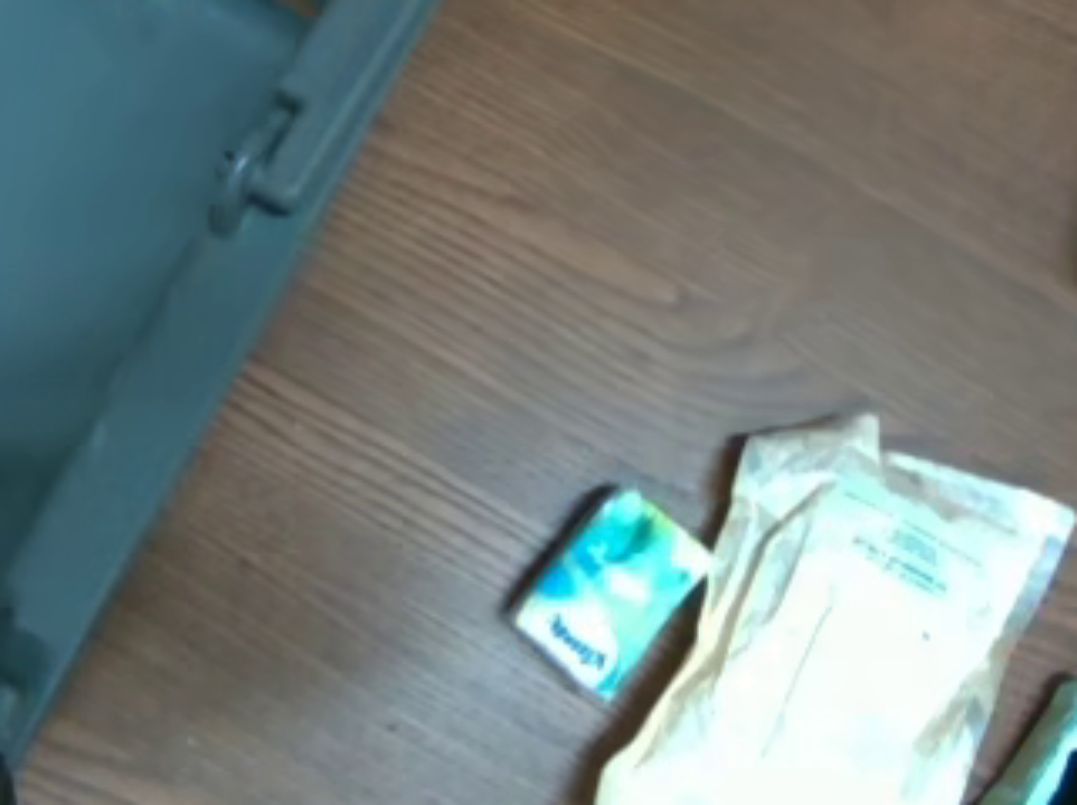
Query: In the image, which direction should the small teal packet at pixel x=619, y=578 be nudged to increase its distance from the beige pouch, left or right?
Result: left
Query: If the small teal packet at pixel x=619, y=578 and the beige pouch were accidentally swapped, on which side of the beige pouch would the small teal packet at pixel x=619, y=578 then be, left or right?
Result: right
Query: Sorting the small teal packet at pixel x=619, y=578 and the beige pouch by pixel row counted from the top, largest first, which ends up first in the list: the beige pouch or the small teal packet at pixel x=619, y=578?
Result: the beige pouch
